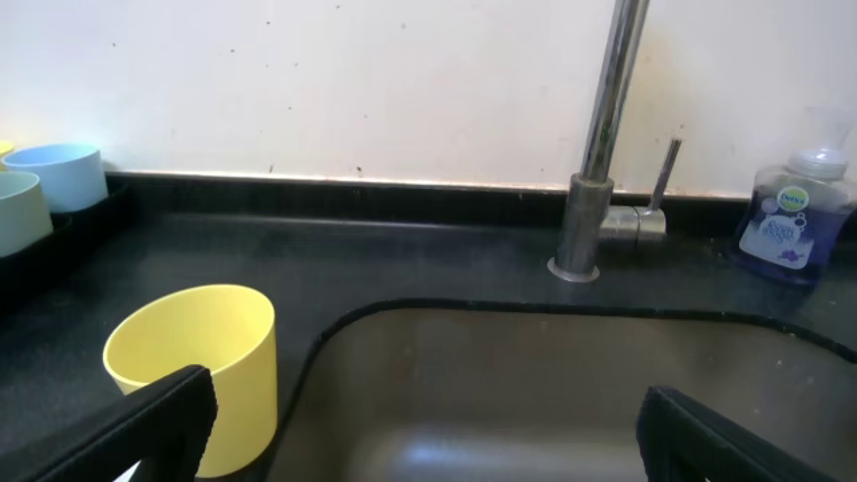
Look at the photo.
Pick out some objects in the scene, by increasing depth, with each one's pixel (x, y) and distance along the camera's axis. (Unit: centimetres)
- yellow cup: [229, 331], 26.0 cm
- metal sink: [410, 395], 33.3 cm
- metal faucet: [588, 217], 37.7 cm
- purple soap bottle: [797, 212], 39.8 cm
- black tray: [75, 236], 40.7 cm
- light blue cup: [72, 178], 41.8 cm

